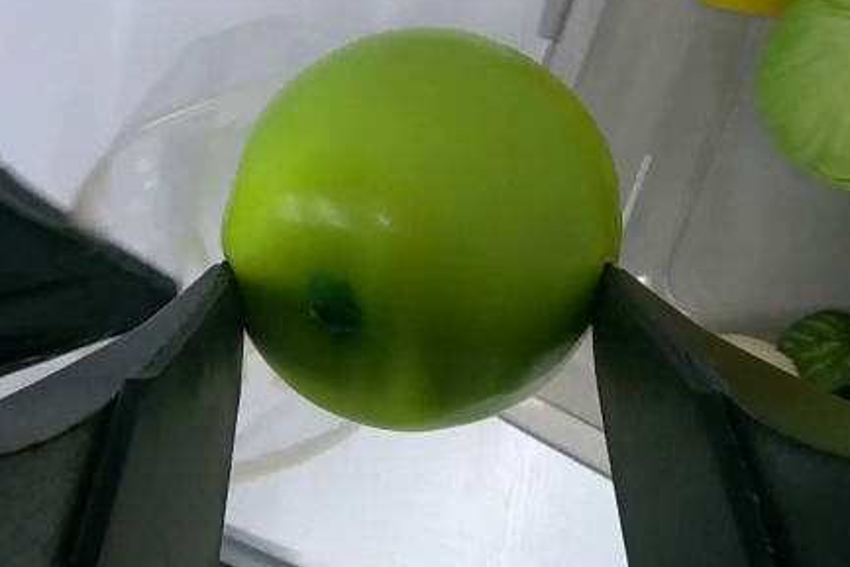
Width-wise, the glossy green apple at [421, 218] comes in at 2.6 inches.
Looking through the camera, the glossy green apple at [421, 218] is about 4.7 inches away.
